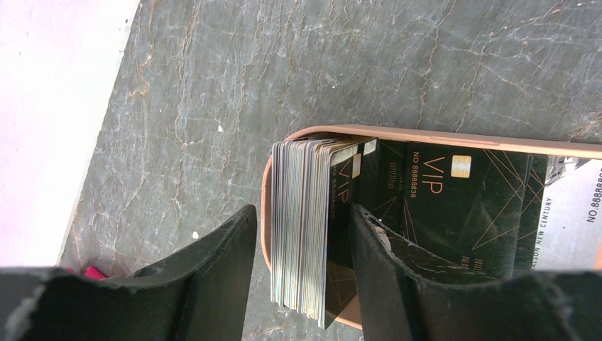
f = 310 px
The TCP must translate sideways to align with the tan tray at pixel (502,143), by 8.8 cm right.
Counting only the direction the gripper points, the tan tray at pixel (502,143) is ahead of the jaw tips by 1.2 cm.
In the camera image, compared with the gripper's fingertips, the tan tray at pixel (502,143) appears higher.
